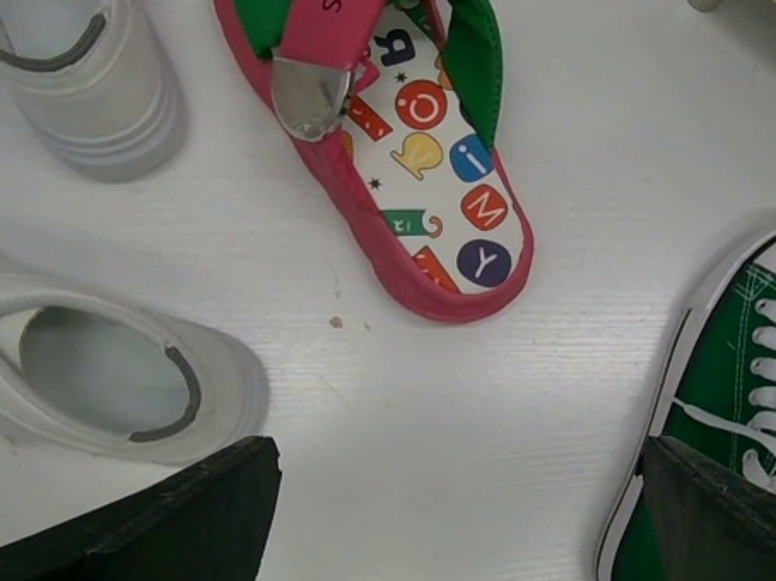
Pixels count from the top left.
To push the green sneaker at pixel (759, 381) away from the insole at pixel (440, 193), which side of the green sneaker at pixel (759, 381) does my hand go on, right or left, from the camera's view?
Left

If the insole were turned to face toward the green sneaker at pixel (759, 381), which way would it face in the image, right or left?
Right

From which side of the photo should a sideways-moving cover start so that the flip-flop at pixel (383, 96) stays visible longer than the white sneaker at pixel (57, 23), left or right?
Left

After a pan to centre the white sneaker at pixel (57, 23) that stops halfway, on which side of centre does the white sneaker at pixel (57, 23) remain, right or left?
Left

